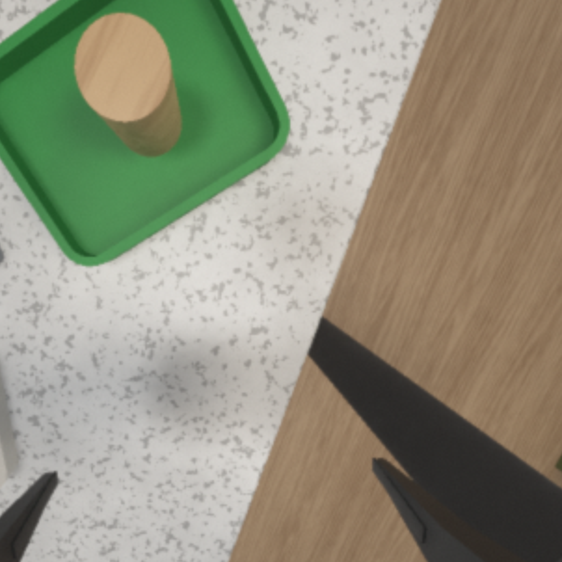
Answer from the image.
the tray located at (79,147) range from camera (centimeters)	21.6
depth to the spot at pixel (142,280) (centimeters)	23.3
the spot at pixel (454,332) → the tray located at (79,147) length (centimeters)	112.7
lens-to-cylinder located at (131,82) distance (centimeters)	15.0
